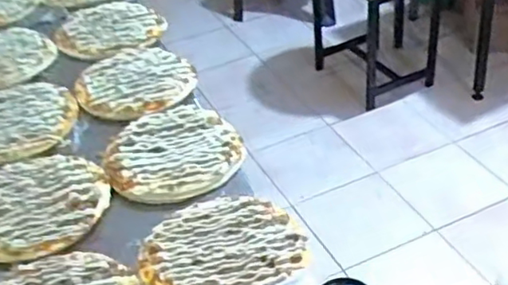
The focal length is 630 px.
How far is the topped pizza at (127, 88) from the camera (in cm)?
109.1
